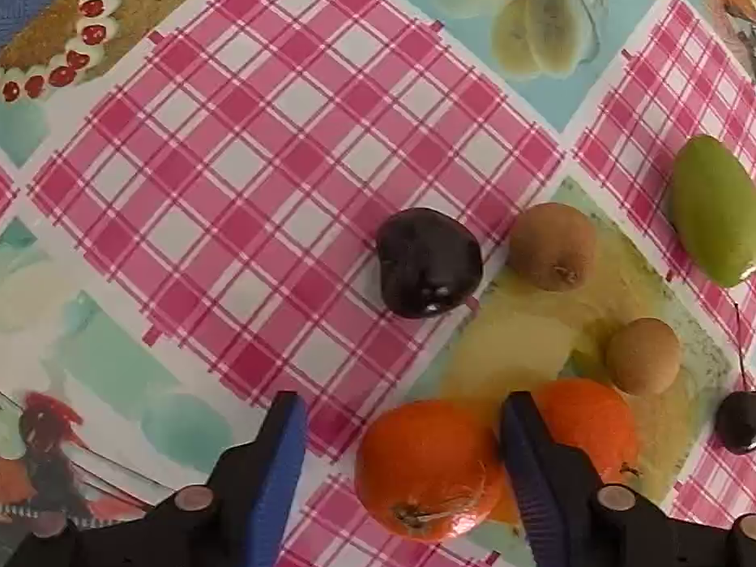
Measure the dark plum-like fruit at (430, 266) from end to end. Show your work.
True span ~ 2.7 cm
Endpoints: (423, 207), (436, 314)
Apparent span = sqrt((436 - 423)**2 + (314 - 207)**2) = 108 px
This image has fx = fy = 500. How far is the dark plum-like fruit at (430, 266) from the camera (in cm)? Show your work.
Distance from the camera = focal length * true span / apparent span = 500 * 2.7 / 108 = 12.5 cm
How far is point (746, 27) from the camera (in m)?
0.206
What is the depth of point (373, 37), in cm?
14.7
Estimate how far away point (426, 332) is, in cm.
14.3
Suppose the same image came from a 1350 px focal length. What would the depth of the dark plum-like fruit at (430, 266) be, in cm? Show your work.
Distance from the camera = focal length * true span / apparent span = 1350 * 2.7 / 108 = 33.8 cm
